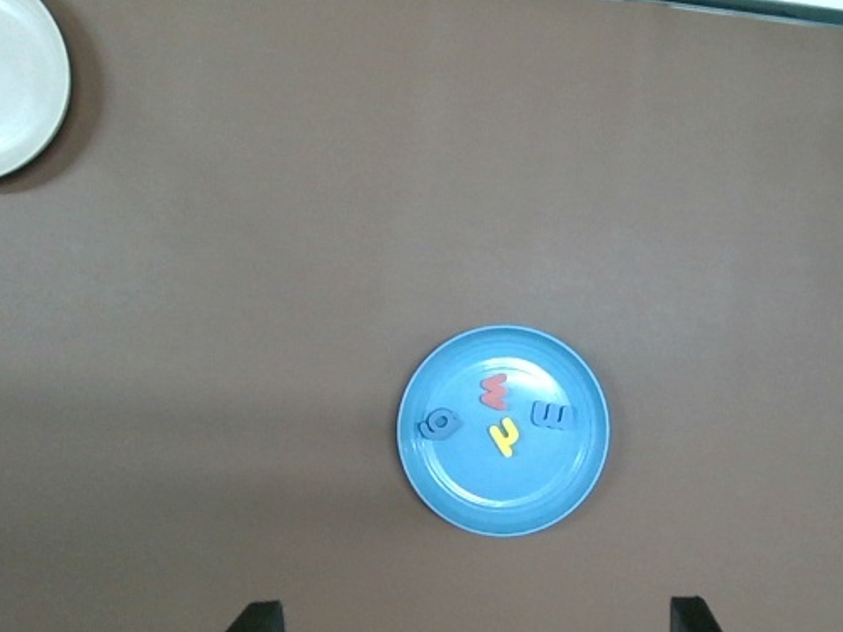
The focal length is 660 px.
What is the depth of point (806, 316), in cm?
64.6
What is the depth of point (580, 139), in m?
0.628
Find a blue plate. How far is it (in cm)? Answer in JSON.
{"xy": [502, 409], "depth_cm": 62.9}
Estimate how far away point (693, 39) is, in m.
0.630
